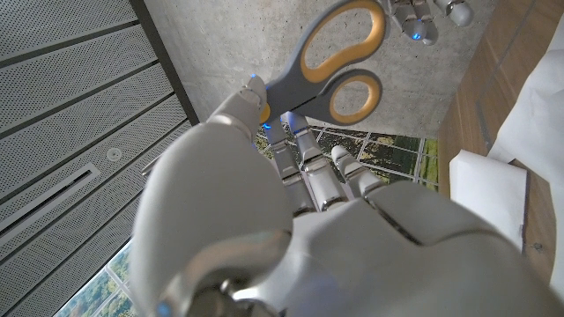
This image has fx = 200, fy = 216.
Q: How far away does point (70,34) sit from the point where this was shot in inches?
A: approximately 36.0 inches
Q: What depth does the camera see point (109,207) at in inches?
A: approximately 46.7 inches
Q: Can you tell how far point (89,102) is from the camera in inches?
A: approximately 40.0 inches
